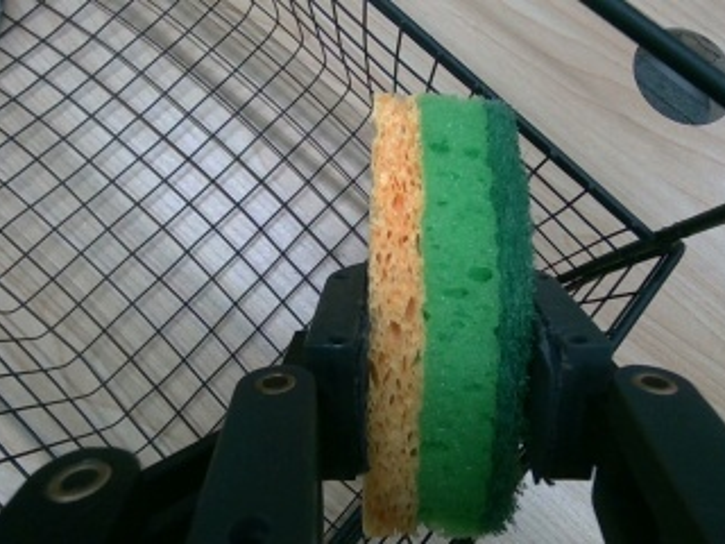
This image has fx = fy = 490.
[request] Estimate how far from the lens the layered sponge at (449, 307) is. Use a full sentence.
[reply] The z-distance from the camera to the layered sponge at (449, 307) is 3.0 inches.
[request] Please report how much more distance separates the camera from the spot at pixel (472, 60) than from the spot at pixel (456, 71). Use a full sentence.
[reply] The distance from the camera to the spot at pixel (472, 60) exceeds that to the spot at pixel (456, 71) by 3.4 inches.
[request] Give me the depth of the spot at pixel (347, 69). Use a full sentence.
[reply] The spot at pixel (347, 69) is at a depth of 7.9 inches.
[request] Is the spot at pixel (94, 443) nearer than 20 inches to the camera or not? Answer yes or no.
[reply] Yes.
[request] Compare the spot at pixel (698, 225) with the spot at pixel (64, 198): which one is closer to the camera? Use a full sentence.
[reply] Weighing the spot at pixel (698, 225) against the spot at pixel (64, 198) for camera distance, the nearer is the spot at pixel (698, 225).
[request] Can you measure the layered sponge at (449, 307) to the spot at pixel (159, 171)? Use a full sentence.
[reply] From the layered sponge at (449, 307) to the spot at pixel (159, 171) it is 6.0 inches.
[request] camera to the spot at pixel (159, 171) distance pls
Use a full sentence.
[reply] The spot at pixel (159, 171) is at a depth of 7.5 inches.
